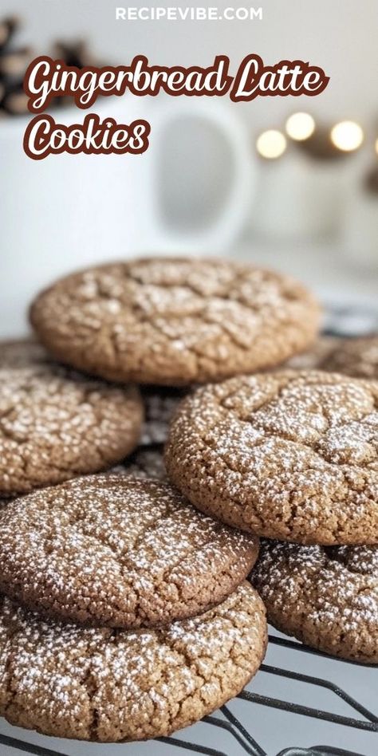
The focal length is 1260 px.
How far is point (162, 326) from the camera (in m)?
0.373
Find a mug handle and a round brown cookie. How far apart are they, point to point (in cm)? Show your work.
Mug handle: at (238, 184), depth ≈ 47.6 cm
Round brown cookie: at (174, 320), depth ≈ 37.8 cm
Gap across the image ≈ 6.0 cm
Depth gap = 47.6 - 37.8 = 9.8 cm
Straight-line distance = √(gap across the image² + depth gap²) = √(6.0² + 9.8²) = 11.5 cm
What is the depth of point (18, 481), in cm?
34.7
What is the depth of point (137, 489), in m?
0.340
